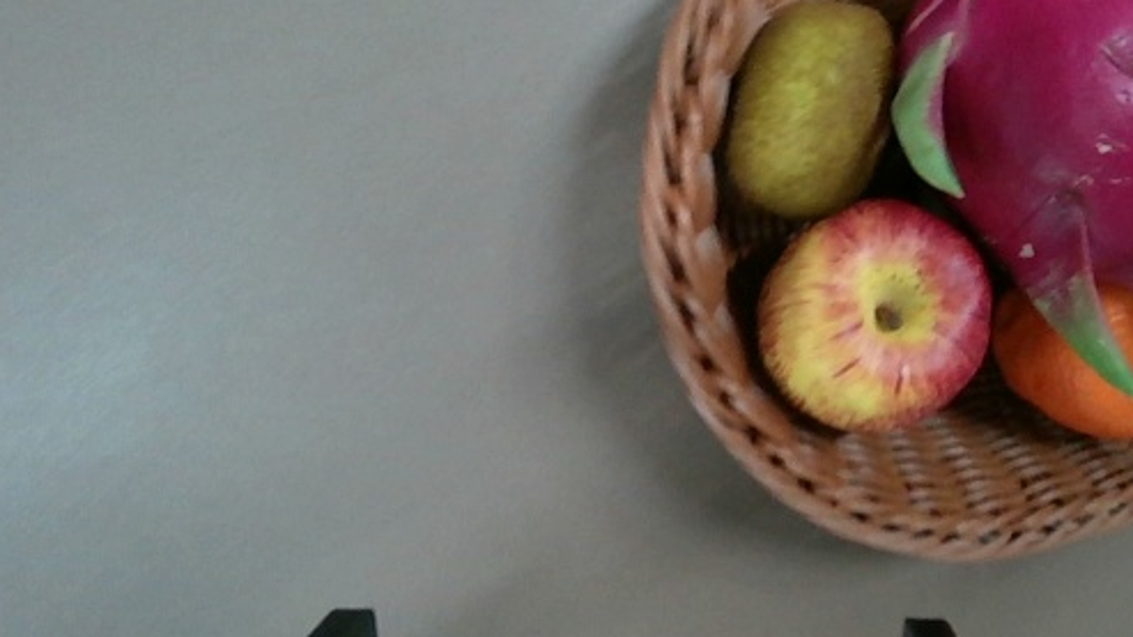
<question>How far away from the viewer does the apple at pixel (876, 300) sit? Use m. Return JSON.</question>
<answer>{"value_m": 0.266}</answer>
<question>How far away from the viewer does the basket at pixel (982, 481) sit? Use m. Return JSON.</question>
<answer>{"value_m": 0.314}</answer>
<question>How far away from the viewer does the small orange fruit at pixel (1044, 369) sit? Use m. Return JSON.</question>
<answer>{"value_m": 0.297}</answer>
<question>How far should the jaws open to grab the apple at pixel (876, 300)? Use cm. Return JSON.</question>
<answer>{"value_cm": 7.2}</answer>
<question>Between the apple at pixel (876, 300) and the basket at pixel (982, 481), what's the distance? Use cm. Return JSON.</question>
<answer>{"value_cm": 9.2}</answer>
